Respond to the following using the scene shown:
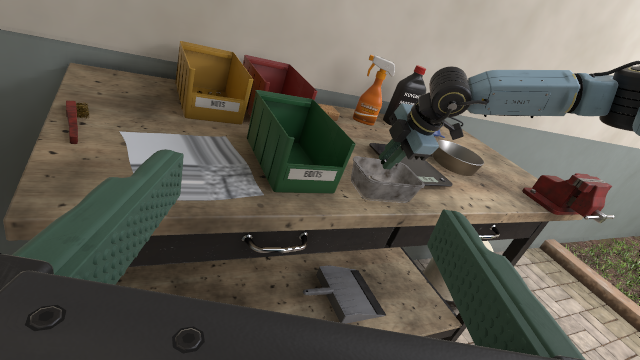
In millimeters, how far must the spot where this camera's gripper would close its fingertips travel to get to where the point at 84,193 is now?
525

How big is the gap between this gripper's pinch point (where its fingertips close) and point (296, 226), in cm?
52.8

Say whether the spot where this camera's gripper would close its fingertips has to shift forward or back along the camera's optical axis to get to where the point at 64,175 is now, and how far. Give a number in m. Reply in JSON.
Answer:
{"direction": "forward", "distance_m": 0.406}

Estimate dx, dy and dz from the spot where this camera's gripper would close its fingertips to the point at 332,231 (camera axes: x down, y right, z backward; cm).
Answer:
(10.9, 3.1, -65.7)

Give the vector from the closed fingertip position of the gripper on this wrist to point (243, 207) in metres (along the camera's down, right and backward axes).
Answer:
(0.040, -0.133, -0.477)

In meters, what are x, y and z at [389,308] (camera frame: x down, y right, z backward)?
(0.525, 0.284, -1.445)

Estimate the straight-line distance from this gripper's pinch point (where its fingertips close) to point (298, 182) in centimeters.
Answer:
55.5

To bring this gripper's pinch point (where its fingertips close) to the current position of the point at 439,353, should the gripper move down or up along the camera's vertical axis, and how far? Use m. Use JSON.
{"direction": "down", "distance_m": 0.022}

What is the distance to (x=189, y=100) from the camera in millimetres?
834

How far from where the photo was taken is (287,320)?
0.205 ft

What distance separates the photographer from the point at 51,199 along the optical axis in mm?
507

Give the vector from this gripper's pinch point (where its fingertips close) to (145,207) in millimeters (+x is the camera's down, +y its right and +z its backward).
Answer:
(-1, -51, 43)

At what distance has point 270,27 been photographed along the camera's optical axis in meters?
1.086

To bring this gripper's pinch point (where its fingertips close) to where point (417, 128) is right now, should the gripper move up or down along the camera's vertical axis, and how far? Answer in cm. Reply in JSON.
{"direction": "up", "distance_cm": 10.9}

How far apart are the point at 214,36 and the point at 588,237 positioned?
360.2 cm

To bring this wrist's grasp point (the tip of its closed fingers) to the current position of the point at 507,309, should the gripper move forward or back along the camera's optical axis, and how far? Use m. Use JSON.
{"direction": "back", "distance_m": 0.050}

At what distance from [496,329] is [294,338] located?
74 millimetres

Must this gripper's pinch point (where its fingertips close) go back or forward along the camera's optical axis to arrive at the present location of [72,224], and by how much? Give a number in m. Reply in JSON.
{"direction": "back", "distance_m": 0.064}

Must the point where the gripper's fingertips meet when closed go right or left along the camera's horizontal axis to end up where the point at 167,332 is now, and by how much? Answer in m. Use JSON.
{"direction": "left", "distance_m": 0.021}

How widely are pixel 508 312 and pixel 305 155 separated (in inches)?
30.98
